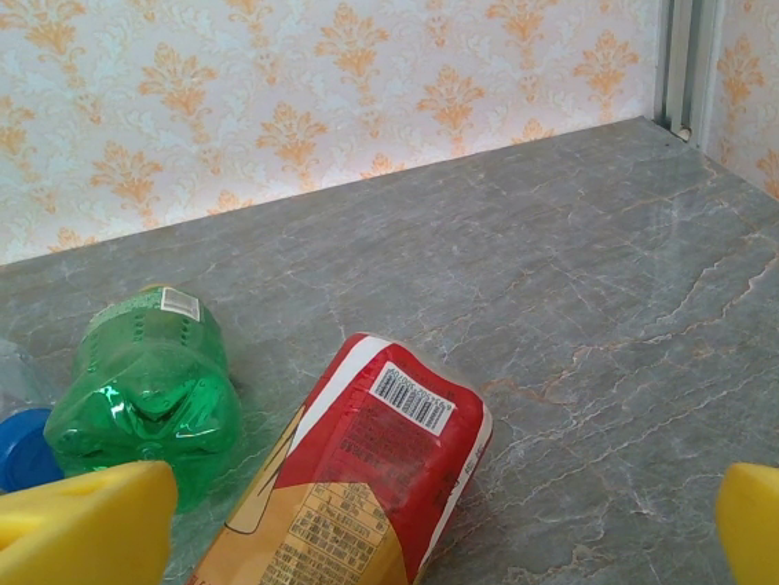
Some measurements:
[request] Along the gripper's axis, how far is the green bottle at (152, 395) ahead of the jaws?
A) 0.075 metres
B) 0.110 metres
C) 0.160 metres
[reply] A
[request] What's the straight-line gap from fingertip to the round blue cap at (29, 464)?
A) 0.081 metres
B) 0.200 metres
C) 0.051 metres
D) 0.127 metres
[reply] B
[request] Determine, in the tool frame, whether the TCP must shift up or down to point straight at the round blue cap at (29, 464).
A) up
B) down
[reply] B
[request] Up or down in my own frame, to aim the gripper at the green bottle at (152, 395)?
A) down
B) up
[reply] A
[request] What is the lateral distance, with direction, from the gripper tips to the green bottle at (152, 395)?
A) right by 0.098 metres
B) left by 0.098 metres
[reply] B
